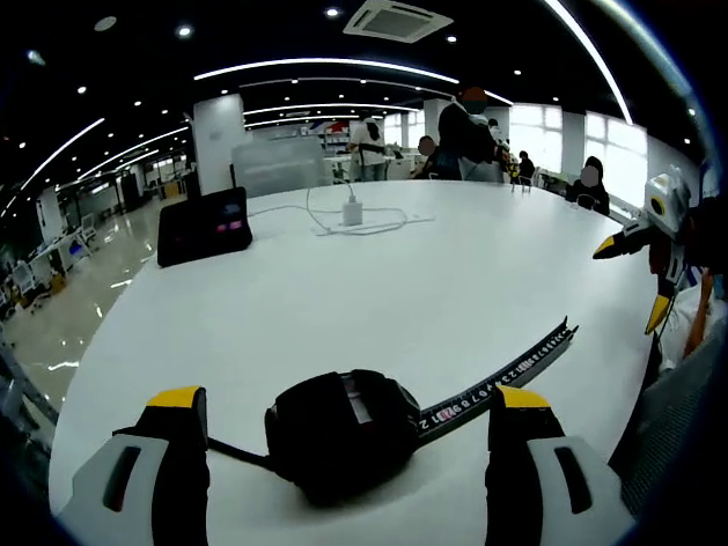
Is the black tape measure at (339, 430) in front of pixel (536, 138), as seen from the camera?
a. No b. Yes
b.
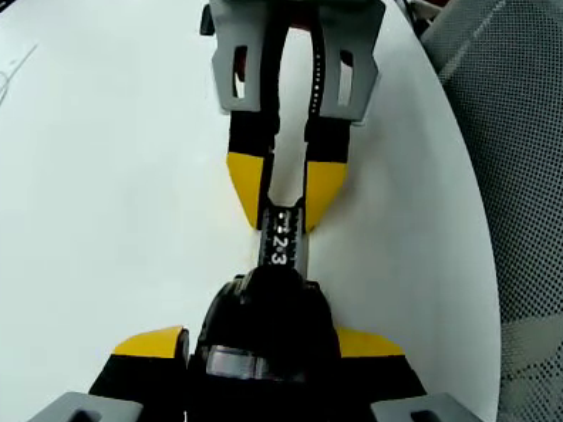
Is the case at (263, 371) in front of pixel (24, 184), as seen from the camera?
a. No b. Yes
b.
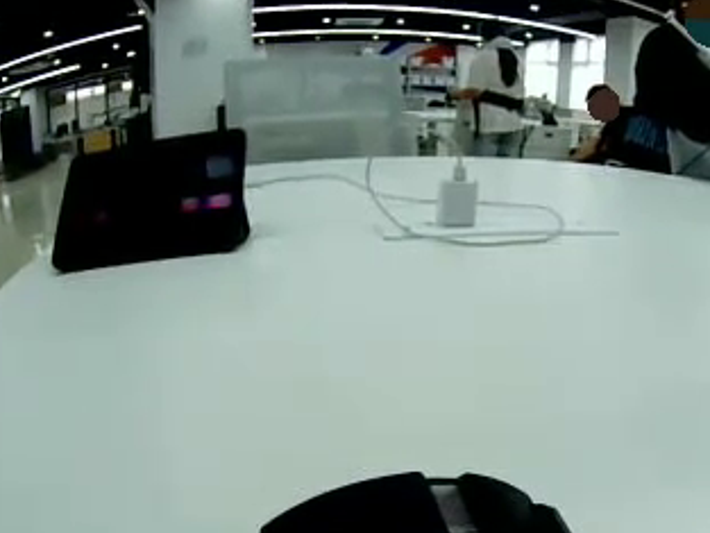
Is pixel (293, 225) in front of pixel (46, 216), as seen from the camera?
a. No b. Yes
b.
